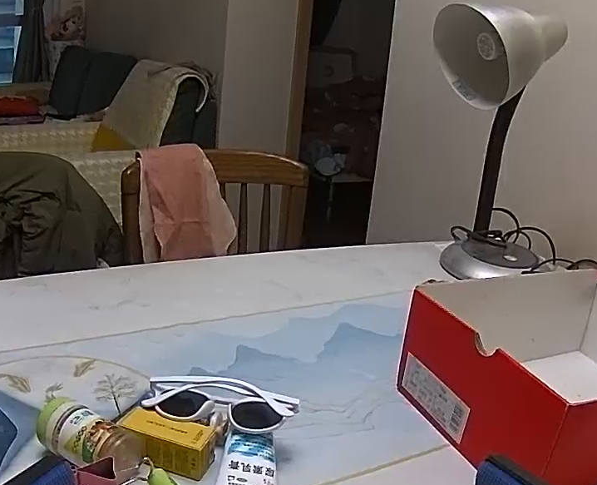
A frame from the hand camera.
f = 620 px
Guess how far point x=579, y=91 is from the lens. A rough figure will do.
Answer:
103 centimetres.
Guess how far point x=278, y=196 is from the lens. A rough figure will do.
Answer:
160 centimetres.
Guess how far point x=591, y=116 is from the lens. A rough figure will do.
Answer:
101 centimetres.
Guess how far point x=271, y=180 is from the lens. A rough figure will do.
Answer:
151 centimetres.
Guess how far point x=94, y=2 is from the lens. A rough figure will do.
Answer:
419 centimetres.
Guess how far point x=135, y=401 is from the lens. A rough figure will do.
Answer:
55 centimetres.
